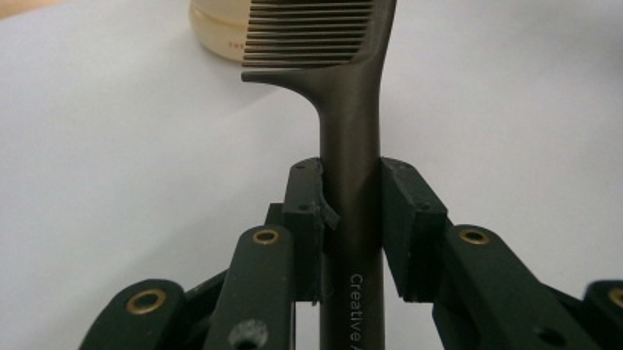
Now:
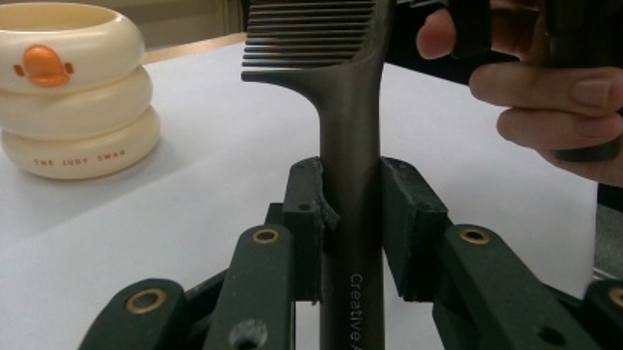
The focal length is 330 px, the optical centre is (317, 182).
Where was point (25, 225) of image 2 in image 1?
[229, 100]
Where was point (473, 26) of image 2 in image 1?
out of view
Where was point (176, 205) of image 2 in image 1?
hidden
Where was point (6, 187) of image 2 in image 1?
[200, 66]
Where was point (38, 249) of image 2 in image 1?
[248, 121]
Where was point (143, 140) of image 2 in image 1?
hidden
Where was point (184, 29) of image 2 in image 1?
out of view
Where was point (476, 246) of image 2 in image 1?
on the gripper
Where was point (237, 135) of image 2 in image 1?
hidden
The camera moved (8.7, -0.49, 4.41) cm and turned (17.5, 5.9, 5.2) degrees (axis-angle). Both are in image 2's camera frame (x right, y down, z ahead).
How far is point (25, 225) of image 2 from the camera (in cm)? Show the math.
In image 1: (229, 100)
Lens distortion: small
Corrected for the turn = (229, 100) rotated by (-17.5, -5.9, -5.2) degrees = (191, 211)
Disparity in x = 191 − 25 = 166 px
Pixels from centre = 191 − 317 = -126 px
Depth = (focal length × move right − pixels from centre × move ahead) ÷ disparity = (330 × 8.7 − (-126) × 4.41) ÷ 166 = (2871 − (-555.66)) ÷ 166 = 3426.66 ÷ 166 = 20.6 cm
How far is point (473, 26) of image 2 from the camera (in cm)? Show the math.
In image 1: out of view, so can't triangulate
Depth ≈ 15.4 cm
